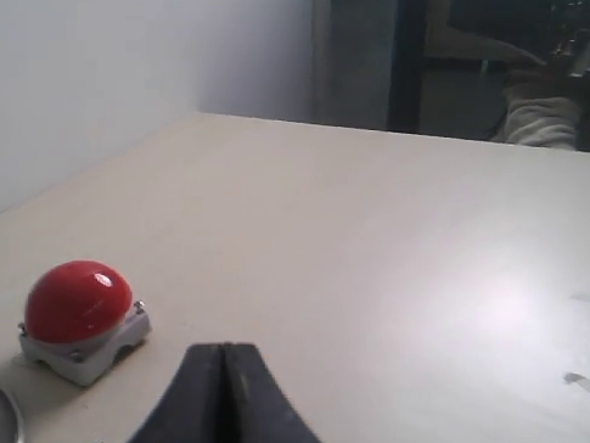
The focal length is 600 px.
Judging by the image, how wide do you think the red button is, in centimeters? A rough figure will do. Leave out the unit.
9
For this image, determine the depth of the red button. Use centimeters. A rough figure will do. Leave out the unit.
49
